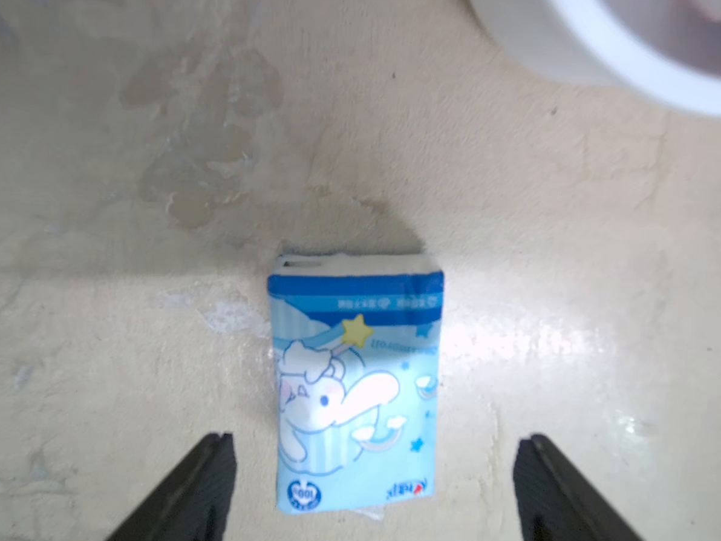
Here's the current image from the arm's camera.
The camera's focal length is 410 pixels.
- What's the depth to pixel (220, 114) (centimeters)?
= 12.1
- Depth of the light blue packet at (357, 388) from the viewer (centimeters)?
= 12.0
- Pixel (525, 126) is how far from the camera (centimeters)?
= 12.5
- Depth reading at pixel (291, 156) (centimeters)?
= 12.6
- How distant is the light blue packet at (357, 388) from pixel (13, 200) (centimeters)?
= 11.7
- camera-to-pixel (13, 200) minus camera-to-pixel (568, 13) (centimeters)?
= 6.8
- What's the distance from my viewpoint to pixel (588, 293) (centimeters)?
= 14.4
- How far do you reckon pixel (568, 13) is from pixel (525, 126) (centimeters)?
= 7.0
